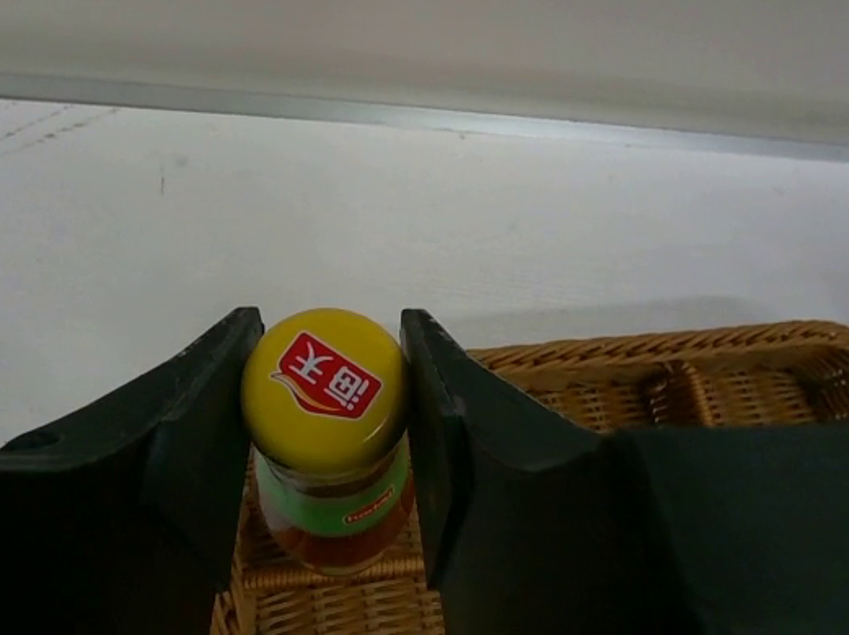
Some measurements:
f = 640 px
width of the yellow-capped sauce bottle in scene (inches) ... 1.1
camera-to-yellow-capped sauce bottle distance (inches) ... 4.6
